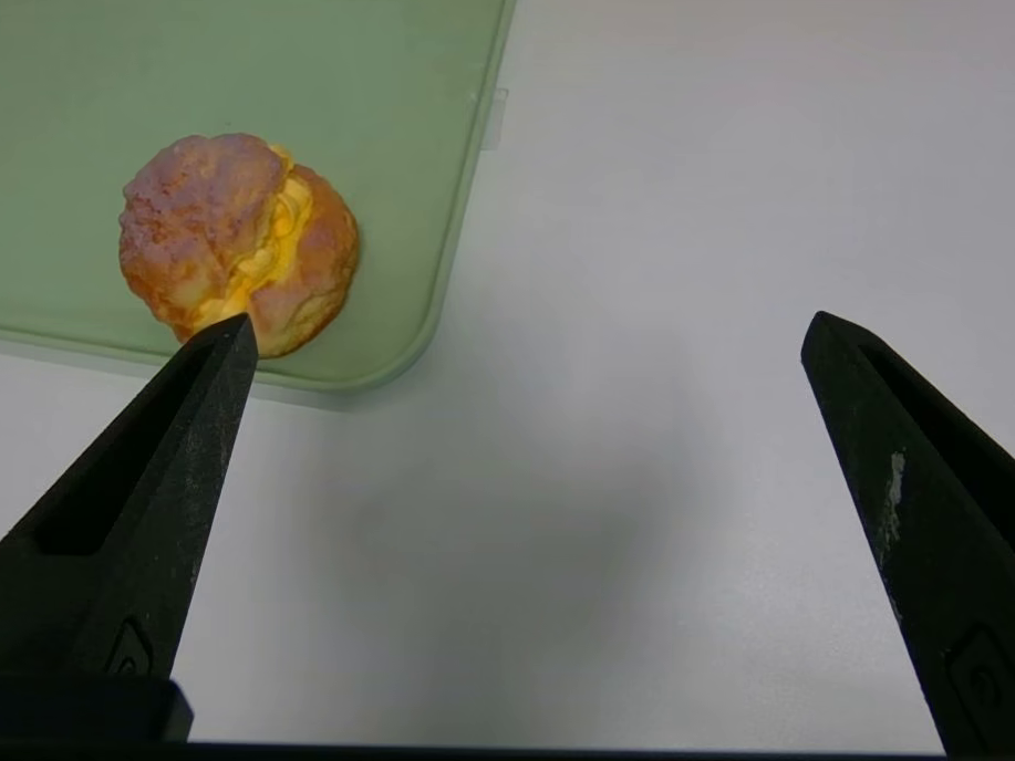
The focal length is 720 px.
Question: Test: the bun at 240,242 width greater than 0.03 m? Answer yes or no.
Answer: Yes.

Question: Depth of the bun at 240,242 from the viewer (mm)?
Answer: 219

